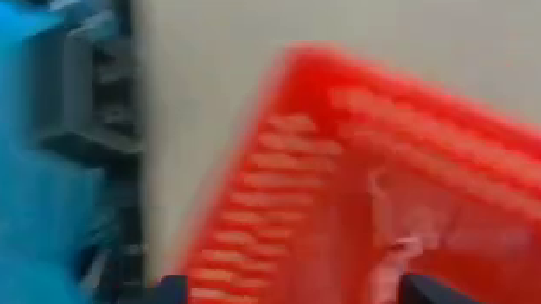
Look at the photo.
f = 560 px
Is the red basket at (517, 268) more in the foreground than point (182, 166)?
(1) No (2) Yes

2

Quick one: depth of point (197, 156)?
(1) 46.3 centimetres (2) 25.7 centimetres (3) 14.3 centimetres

2

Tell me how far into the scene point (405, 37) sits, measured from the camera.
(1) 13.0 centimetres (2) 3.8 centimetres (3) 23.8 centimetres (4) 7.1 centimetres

3

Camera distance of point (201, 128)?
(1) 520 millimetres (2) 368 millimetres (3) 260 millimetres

3

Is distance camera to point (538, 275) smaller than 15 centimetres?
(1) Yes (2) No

2

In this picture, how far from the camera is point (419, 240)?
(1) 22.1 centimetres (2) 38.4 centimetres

1

